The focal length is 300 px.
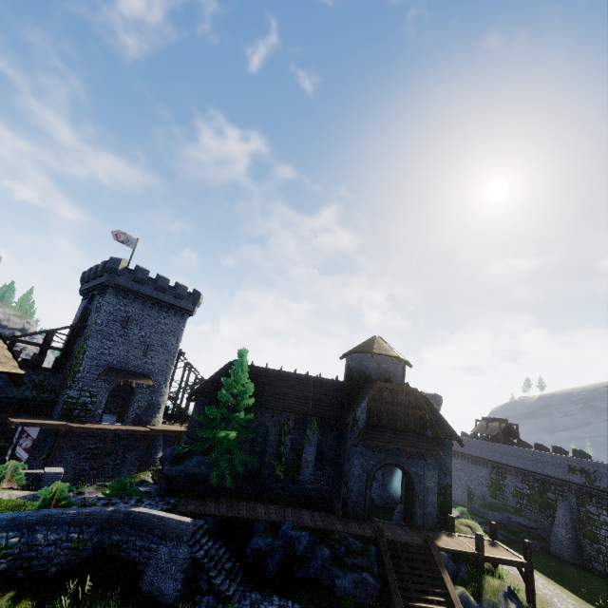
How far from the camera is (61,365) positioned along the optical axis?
3203 centimetres

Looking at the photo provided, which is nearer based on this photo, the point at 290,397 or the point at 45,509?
the point at 45,509

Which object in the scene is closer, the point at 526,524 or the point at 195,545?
the point at 195,545

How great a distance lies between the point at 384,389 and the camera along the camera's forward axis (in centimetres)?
2273

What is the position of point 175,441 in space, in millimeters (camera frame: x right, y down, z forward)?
(-15522, 16553, 36656)

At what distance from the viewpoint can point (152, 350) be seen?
36281mm

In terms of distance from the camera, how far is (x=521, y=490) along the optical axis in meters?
40.8

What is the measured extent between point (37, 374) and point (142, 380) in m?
9.21

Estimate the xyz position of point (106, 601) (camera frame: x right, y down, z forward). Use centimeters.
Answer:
(-745, 1125, 1148)

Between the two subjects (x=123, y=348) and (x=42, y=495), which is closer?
(x=42, y=495)

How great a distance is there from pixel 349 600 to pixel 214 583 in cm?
638

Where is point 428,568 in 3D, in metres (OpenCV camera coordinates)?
(6.68, 14.14, 16.25)

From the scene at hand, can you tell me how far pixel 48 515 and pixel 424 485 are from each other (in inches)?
823

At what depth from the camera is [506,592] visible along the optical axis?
15852mm

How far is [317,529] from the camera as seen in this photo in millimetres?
17266

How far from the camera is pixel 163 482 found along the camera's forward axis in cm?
1977

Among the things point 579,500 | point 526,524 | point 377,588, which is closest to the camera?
point 377,588

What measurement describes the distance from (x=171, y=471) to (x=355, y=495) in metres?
12.0

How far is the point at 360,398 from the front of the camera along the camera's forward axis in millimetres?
23766

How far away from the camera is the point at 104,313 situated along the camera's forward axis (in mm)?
32781

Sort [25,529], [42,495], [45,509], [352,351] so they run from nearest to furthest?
[25,529]
[45,509]
[42,495]
[352,351]

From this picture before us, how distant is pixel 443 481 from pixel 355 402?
9.16 m

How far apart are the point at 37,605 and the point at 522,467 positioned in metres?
50.0
